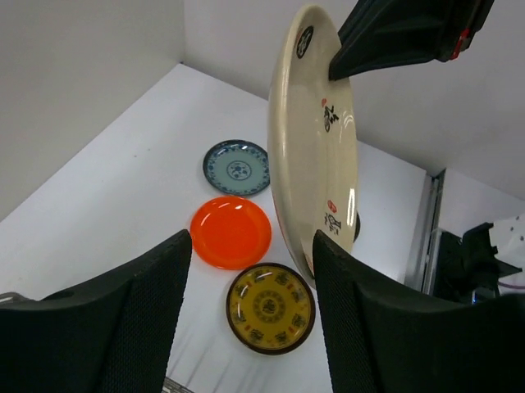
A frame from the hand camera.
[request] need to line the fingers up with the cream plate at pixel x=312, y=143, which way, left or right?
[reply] right
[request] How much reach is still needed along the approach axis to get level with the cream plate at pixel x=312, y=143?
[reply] ~8 centimetres
